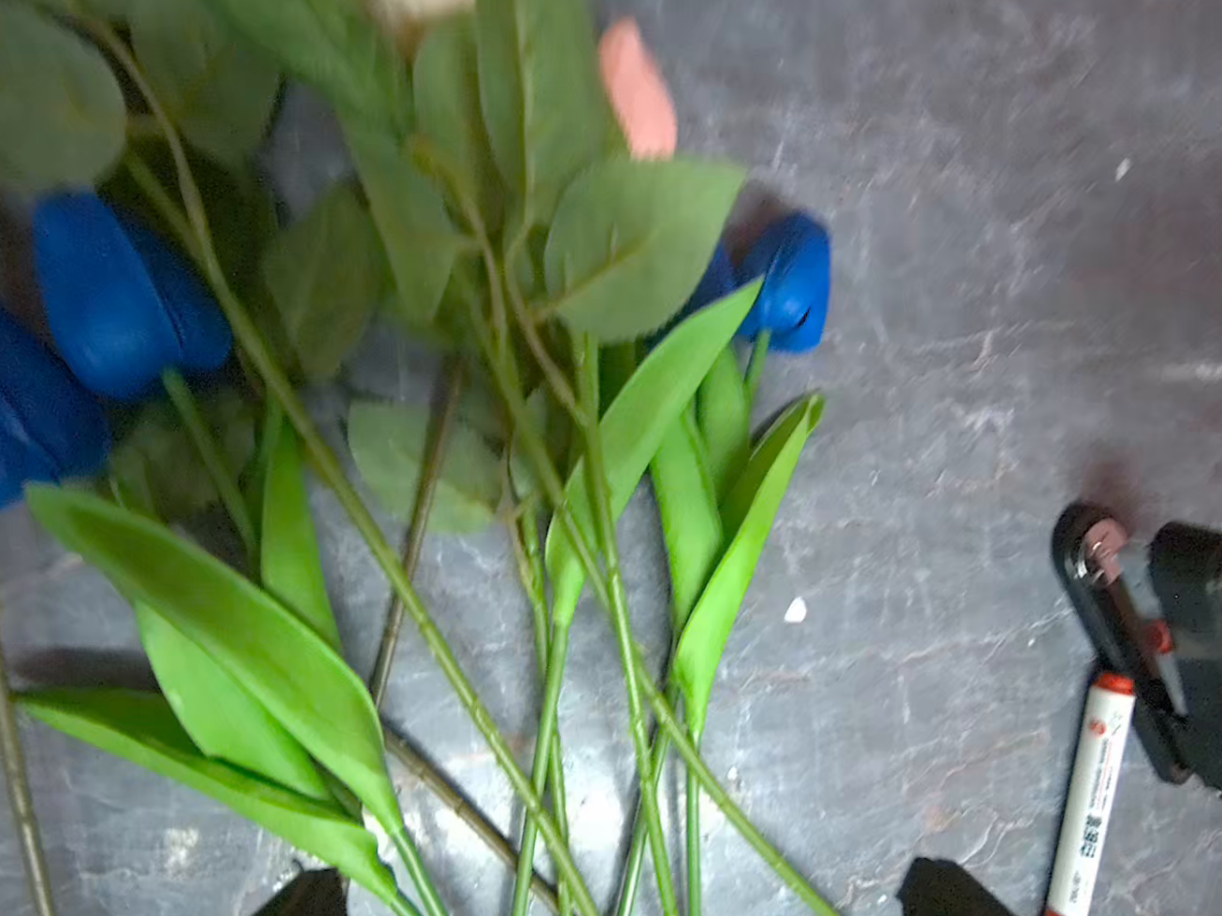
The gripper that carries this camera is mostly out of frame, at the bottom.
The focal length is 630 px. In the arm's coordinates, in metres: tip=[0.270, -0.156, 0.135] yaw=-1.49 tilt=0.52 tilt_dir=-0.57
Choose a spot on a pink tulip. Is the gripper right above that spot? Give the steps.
Pink tulip: at (630, 70)
Spot straight below the gripper: (505, 679)
Offset right in the picture ≈ 0.032 m
Offset up in the picture ≈ 0.168 m
Picture right, in the arm's axes = (cos(yaw), sin(yaw)) = (cos(-1.49), sin(-1.49)) = (0.081, -0.997)
Picture up, in the arm's axes = (-sin(yaw), cos(yaw)) = (0.997, 0.081)
Move = offset right × picture right + offset up × picture up = 0.032 × (0.081, -0.997) + 0.168 × (0.997, 0.081) = (0.170, -0.018) m
Target = tip + move = (0.270, -0.156) + (0.170, -0.018) = (0.440, -0.174) m
Distance to move = √(0.170² + (-0.018)²) = 0.171 m
Lined up (within 0.02 m)? 0.171 ≥ 0.02, so no
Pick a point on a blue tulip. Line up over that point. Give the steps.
Blue tulip: at (138, 320)
Spot straight below the gripper: (505, 679)
Offset right in the picture ≈ -0.084 m
Offset up in the picture ≈ 0.093 m
Picture right, in the arm's axes = (cos(yaw), sin(yaw)) = (cos(-1.49), sin(-1.49)) = (0.081, -0.997)
Picture up, in the arm's axes = (-sin(yaw), cos(yaw)) = (0.997, 0.081)
Move = offset right × picture right + offset up × picture up = -0.084 × (0.081, -0.997) + 0.093 × (0.997, 0.081) = (0.086, 0.091) m
Target = tip + move = (0.270, -0.156) + (0.086, 0.091) = (0.356, -0.065) m
Distance to move = √(0.086² + 0.091²) = 0.125 m
Lined up before moving (within 0.02 m)? 0.125 ≥ 0.02, so no
